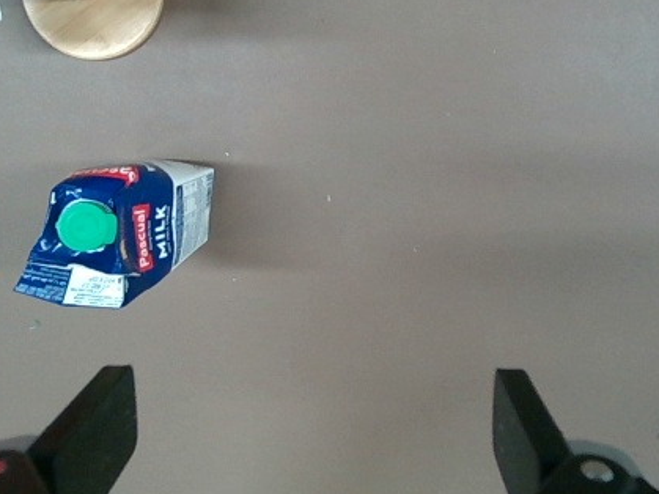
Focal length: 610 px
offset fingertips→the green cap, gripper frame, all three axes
Left by 154 millimeters, then up by 13 millimeters, then forward by 213 millimeters
